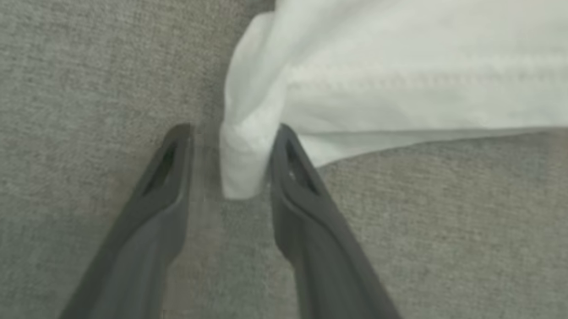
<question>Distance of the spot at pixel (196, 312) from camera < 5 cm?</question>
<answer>nope</answer>
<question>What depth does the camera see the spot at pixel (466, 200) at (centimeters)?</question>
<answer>13.5 cm</answer>
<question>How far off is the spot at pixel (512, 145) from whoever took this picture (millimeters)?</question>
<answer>141 mm</answer>
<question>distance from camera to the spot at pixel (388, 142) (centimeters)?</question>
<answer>12.3 cm</answer>
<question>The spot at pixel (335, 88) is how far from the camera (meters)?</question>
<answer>0.112 m</answer>
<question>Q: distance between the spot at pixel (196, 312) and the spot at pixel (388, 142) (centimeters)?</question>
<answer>7.0 cm</answer>
